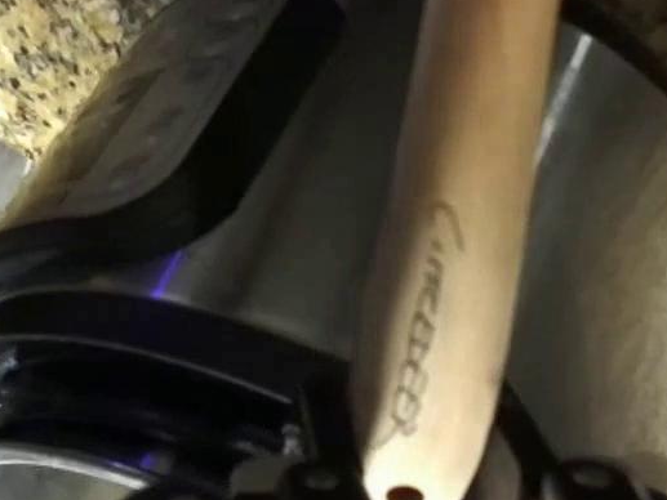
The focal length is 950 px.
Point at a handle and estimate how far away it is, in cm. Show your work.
Pixel: (465, 184)
Endpoints: (388, 201), (528, 224)
Apparent span = √((528 - 388)² + (224 - 201)²) = 142 px
Physical span ≈ 2.2 cm
Depth = focal length × physical span / apparent span = 950 × 2.2 / 142 = 14.7 cm
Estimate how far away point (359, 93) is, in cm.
25.5
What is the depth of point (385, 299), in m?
0.149
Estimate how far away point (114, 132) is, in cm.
25.9
